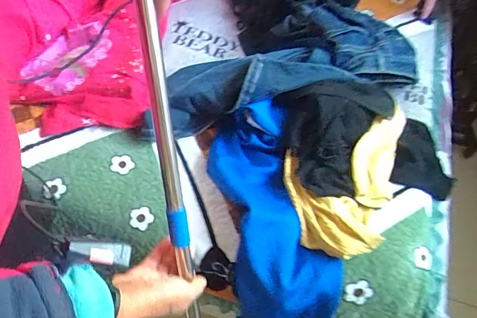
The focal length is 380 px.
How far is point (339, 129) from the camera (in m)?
0.672
